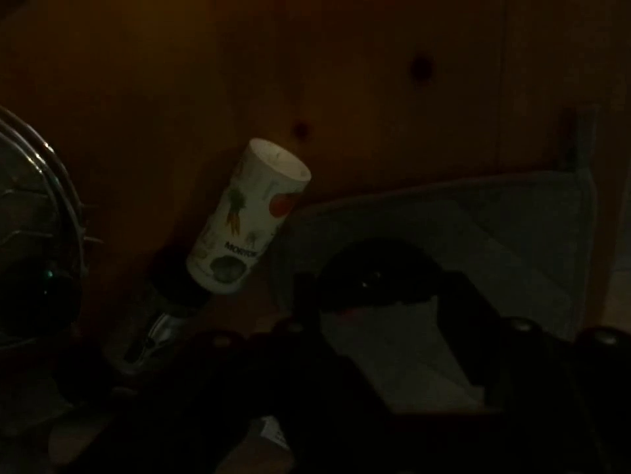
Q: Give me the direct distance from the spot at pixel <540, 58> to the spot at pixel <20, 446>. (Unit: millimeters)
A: 467
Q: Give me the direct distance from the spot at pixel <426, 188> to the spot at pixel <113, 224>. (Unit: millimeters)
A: 206
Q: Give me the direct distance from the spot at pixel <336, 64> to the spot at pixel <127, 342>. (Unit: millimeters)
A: 220
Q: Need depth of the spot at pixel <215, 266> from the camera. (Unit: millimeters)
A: 287
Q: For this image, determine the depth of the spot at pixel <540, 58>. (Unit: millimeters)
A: 272
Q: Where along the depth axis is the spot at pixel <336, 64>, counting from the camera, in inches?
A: 10.7
